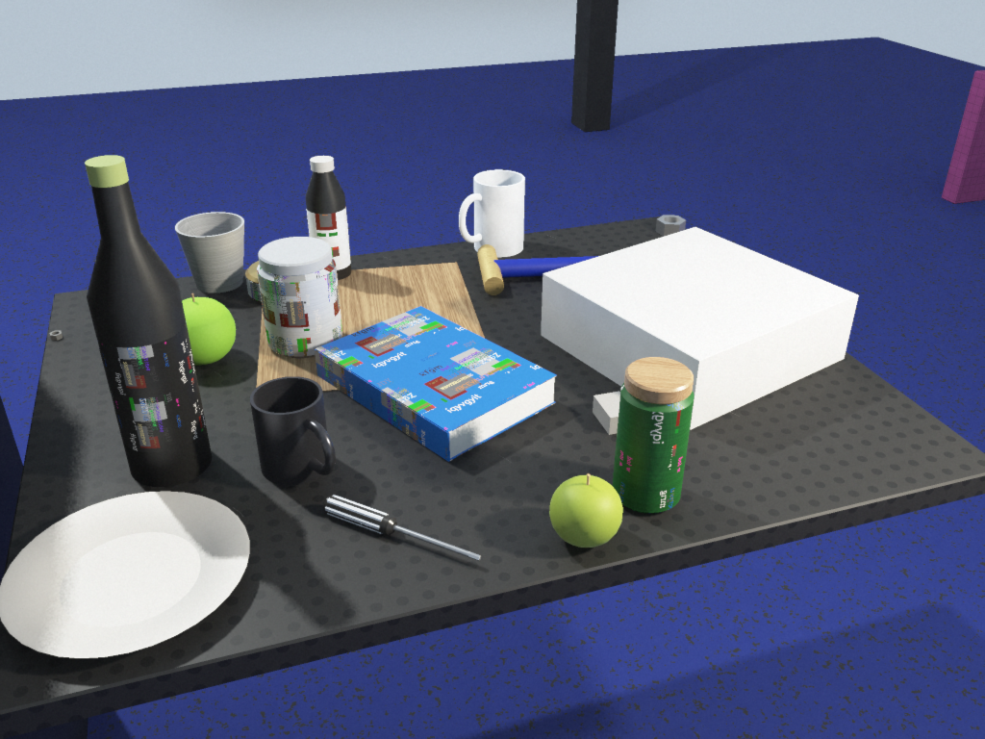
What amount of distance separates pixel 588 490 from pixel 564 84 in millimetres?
4742

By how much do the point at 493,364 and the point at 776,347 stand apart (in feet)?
0.989

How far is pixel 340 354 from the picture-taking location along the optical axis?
0.992m

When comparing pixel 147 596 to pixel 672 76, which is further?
pixel 672 76

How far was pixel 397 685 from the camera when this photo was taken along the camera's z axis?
152.5 centimetres

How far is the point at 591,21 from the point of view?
4.075 meters

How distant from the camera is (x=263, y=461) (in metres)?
0.851

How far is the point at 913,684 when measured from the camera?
1529 millimetres

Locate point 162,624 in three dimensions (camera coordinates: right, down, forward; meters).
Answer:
(-0.251, 0.194, 0.687)

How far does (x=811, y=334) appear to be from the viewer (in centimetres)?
99.2

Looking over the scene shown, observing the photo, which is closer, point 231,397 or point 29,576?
point 29,576

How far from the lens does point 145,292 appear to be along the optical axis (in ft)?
2.494

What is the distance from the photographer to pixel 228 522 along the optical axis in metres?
0.784

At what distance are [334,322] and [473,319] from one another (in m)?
0.182

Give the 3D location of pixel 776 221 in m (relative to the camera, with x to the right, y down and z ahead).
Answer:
(1.050, -0.545, 3.344)

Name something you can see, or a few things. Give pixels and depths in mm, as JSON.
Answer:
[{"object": "cup", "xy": [214, 252], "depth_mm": 1169}, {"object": "bottle", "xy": [143, 341], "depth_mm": 773}]

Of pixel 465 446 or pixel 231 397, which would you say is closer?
pixel 465 446

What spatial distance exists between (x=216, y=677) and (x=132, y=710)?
0.943 meters
